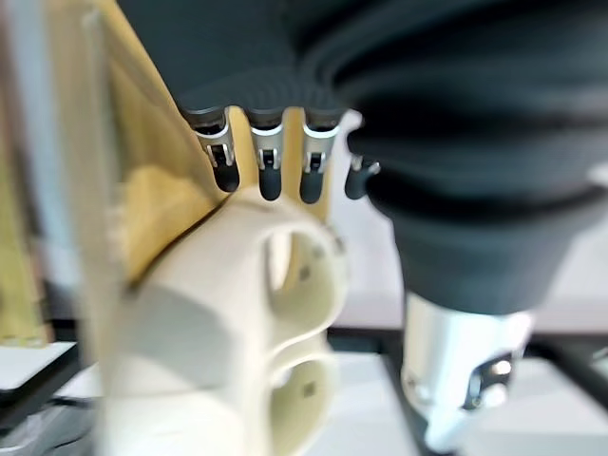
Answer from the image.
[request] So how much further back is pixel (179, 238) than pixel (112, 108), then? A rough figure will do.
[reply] 25 mm.
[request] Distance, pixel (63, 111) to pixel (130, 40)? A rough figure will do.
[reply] 43 mm.
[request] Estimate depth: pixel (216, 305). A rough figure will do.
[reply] 133 mm.
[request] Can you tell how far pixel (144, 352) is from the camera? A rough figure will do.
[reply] 123 mm.
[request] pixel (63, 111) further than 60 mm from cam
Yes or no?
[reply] Yes.
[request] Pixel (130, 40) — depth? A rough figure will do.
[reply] 131 mm.
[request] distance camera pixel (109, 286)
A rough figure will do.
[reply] 129 mm.
